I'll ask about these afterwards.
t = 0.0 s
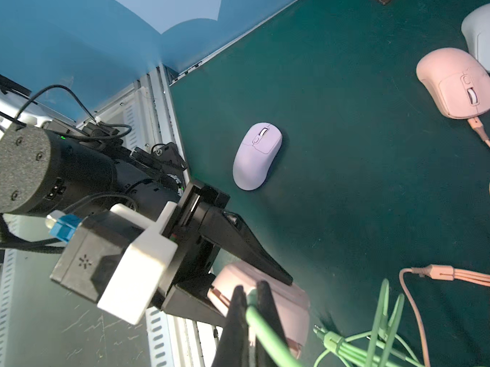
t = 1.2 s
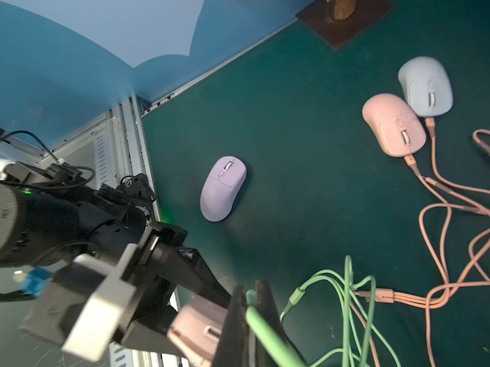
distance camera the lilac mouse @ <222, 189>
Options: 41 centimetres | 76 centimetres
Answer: 41 centimetres
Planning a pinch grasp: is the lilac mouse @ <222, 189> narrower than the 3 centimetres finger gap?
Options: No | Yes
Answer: No
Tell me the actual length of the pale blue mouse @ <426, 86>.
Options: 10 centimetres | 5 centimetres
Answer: 10 centimetres
